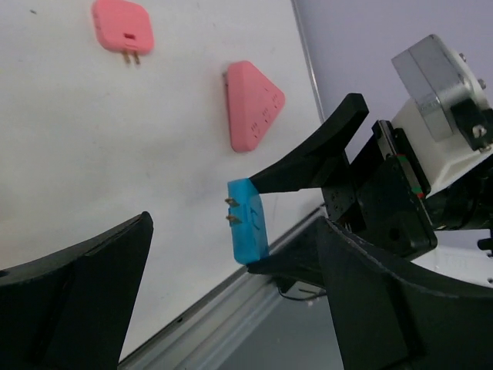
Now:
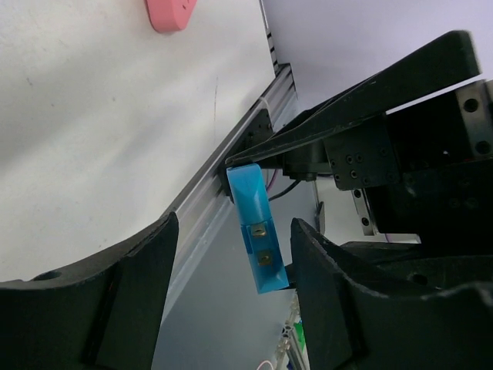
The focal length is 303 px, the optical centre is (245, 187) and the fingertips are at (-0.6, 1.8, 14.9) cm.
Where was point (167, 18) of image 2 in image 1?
[242, 143]
